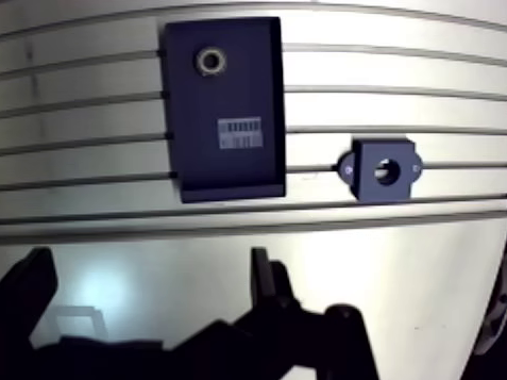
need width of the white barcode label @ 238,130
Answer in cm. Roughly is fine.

Approximately 4 cm.

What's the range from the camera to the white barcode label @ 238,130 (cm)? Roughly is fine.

Approximately 47 cm.

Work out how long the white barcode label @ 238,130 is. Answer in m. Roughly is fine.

Approximately 0.05 m.

